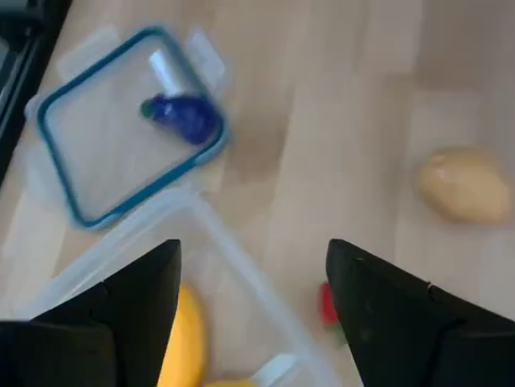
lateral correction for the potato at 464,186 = 13.8 centimetres right
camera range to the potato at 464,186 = 21.5 centimetres
